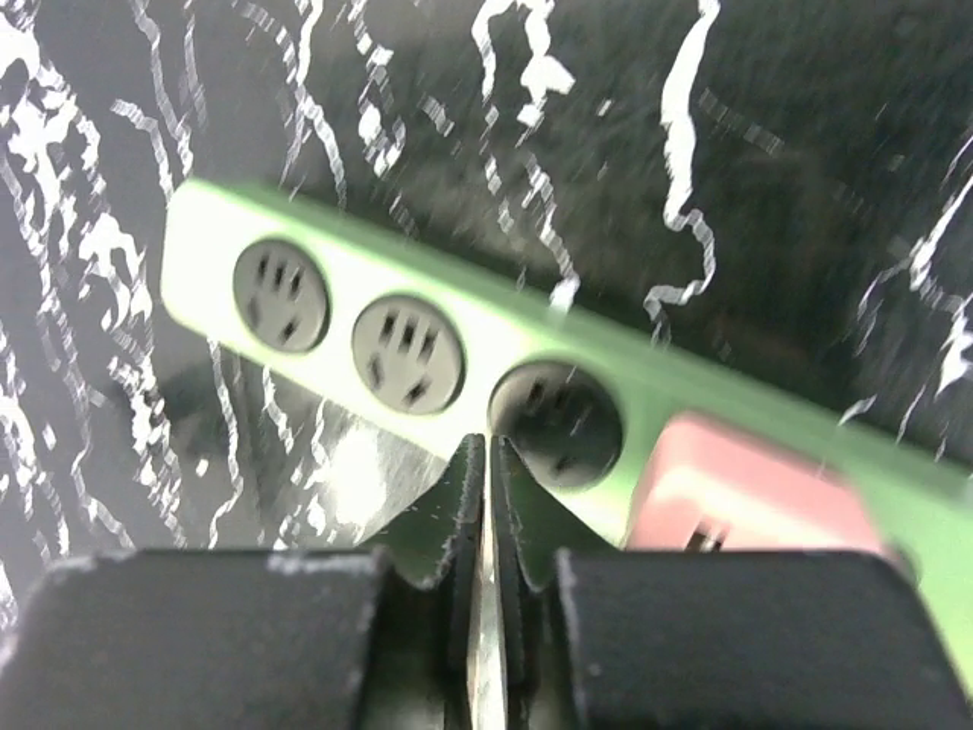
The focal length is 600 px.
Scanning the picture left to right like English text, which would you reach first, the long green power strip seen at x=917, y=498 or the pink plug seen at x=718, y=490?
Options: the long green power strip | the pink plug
the pink plug
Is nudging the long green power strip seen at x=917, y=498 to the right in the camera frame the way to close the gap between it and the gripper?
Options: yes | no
no
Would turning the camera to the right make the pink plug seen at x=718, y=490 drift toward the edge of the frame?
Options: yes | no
no
